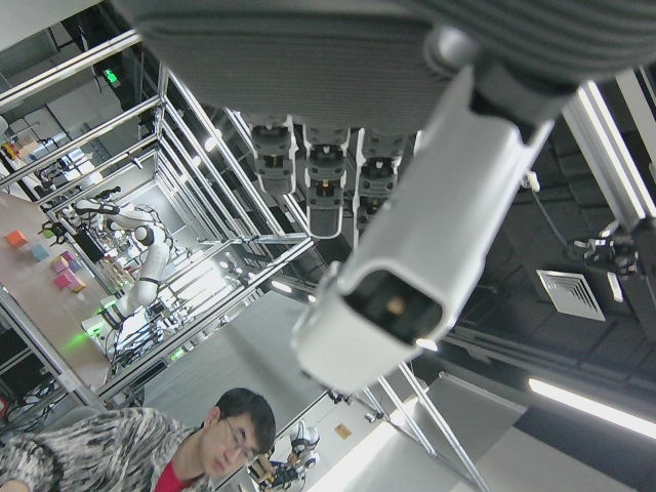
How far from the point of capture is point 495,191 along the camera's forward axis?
0.253 ft

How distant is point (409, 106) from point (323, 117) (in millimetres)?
17

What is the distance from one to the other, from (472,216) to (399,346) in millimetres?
25

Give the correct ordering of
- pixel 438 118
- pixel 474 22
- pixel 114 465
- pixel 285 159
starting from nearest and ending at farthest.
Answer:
pixel 474 22 → pixel 438 118 → pixel 285 159 → pixel 114 465

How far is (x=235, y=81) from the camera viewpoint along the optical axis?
8.7 cm

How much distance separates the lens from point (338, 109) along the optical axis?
0.094 m

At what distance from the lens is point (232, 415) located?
3.509ft

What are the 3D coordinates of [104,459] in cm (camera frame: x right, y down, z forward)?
(-48.3, 46.2, 101.2)

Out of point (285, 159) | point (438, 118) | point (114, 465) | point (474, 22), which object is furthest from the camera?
point (114, 465)

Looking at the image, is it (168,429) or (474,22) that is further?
(168,429)

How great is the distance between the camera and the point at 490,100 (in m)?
0.074

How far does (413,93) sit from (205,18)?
39 millimetres

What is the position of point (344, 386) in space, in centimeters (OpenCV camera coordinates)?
(0.3, 2.9, 9.6)

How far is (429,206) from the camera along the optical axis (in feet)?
0.251

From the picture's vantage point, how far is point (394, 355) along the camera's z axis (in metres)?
0.082

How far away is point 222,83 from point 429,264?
5.0 centimetres

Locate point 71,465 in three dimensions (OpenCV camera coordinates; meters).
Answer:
(-0.539, 0.464, 0.986)

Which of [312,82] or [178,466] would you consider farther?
[178,466]

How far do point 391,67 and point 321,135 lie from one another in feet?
0.296

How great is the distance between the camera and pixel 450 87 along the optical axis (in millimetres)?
81

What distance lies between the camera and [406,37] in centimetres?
7.5

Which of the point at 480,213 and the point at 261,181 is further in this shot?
the point at 261,181
